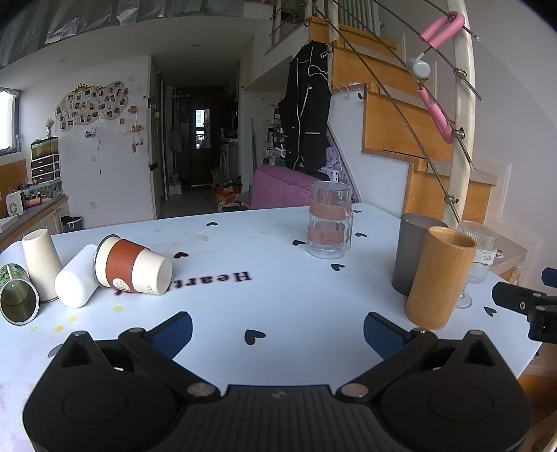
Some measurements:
Checking: how far is the surface at column 132, row 197 from the surface at column 272, row 122? Answer in cm. Just the number.
=> 171.6
Point to a white cup.
=> column 75, row 278
Determine whether the surface at column 408, row 105 is positioned farther from the camera than the grey tumbler at column 414, row 253. Write 1 for yes and 0 for no.
=> 1
Distance between the surface at column 64, row 166 and the white table at column 278, row 298 please
Answer in cm. Just the number.
=> 314.1
